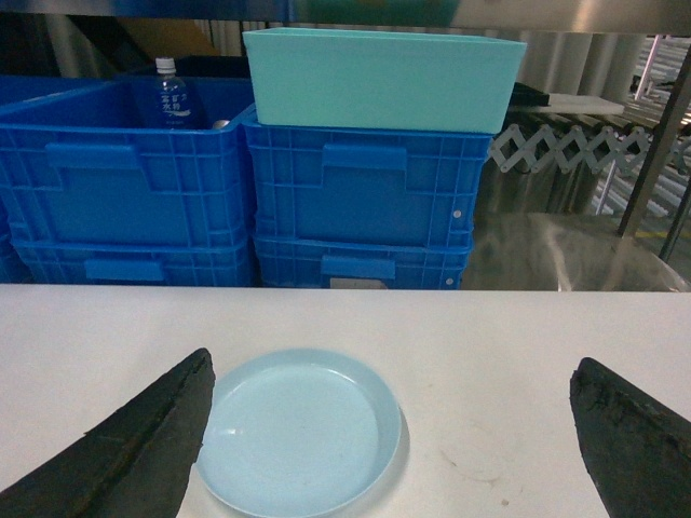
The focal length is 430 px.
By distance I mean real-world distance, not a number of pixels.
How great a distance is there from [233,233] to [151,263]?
0.390ft

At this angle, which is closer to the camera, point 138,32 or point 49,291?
point 49,291

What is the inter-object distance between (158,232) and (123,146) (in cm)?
11.8

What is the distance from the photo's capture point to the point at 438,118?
0.52 meters

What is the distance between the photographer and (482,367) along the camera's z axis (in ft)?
1.57

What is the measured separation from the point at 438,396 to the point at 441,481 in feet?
0.31

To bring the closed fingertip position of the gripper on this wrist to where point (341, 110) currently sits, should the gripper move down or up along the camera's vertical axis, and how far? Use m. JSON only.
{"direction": "up", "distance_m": 0.212}

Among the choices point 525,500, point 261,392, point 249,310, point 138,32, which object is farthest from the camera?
point 138,32

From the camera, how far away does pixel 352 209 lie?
0.59 metres

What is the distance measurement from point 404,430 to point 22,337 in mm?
443

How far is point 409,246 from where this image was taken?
0.61 meters

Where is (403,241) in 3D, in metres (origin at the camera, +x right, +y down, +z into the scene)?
(0.074, -0.038, 0.611)

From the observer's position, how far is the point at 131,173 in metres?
0.53

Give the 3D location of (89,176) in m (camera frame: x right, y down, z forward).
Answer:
(-0.323, -0.114, 0.531)

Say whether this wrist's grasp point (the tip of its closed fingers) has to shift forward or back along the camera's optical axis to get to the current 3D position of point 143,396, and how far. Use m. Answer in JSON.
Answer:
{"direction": "back", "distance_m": 0.021}

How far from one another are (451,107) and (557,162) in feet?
3.81

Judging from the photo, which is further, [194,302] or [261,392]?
[194,302]

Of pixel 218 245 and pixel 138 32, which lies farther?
pixel 138 32

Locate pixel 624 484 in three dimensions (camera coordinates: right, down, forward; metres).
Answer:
(0.053, 0.042, 0.083)

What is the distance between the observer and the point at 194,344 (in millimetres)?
492

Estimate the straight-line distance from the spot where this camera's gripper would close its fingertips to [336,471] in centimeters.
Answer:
29.8

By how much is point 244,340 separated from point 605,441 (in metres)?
0.45

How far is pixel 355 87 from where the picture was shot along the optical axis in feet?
1.64

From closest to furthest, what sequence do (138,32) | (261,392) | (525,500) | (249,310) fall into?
(525,500)
(261,392)
(249,310)
(138,32)

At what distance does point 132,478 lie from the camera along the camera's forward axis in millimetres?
69

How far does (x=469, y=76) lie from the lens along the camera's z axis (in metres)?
0.49

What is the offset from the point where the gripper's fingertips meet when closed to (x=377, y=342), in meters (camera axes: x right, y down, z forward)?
(0.022, 0.064, 0.406)
